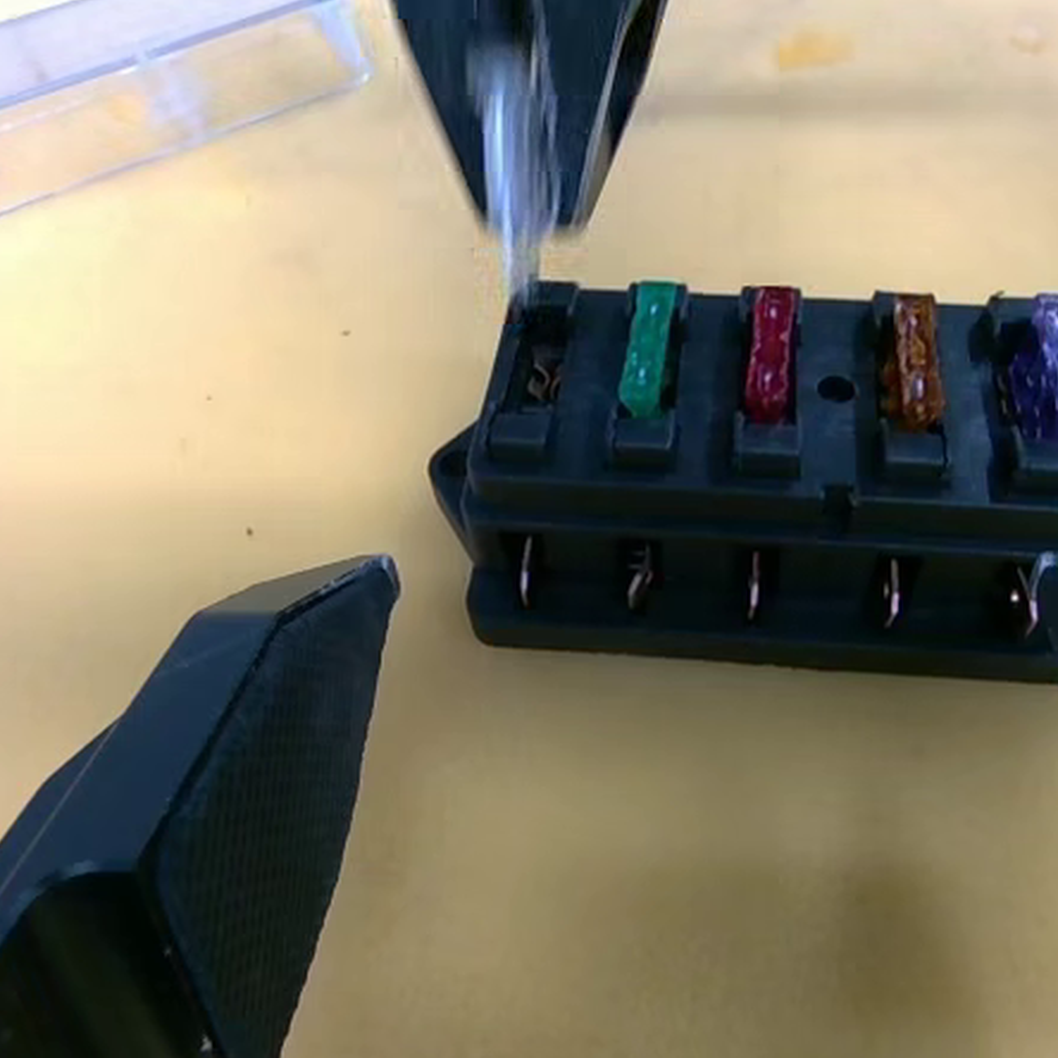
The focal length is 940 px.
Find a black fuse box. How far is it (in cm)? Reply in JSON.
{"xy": [830, 537], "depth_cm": 11.5}
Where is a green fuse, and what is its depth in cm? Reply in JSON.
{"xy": [639, 394], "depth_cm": 11.6}
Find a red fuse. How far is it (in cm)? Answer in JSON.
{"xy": [766, 382], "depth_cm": 11.8}
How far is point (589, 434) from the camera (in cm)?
11.8
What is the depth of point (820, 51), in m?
0.22
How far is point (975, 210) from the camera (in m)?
0.18
